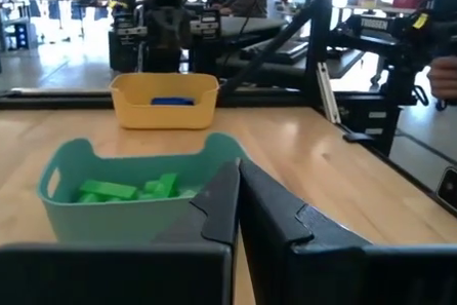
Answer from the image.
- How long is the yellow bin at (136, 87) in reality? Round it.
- I'd guess 19 centimeters.
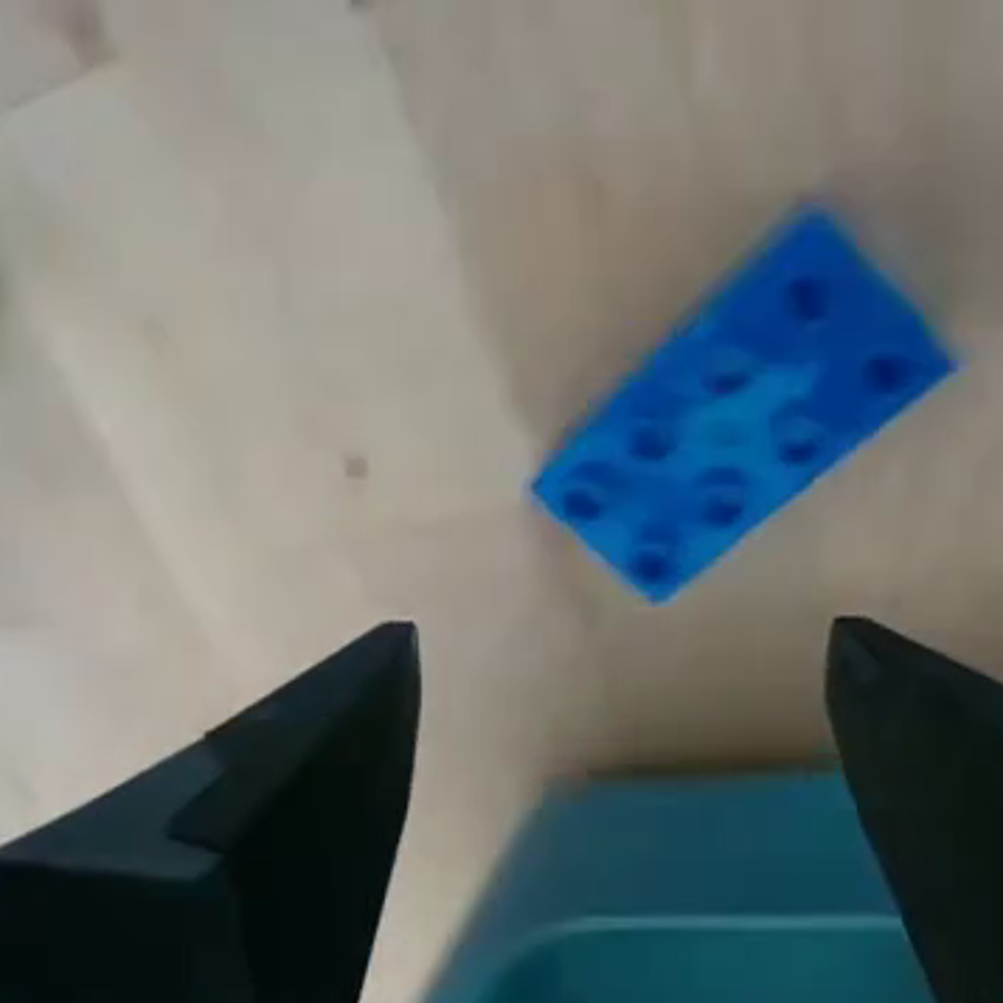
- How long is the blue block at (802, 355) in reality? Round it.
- I'd guess 6 centimeters.
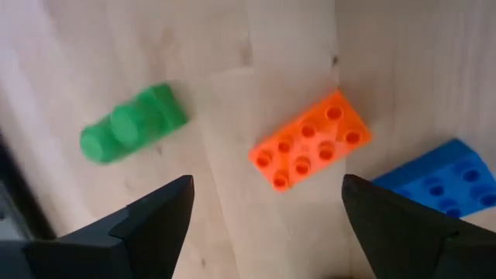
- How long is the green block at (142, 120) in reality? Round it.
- I'd guess 7 centimeters.
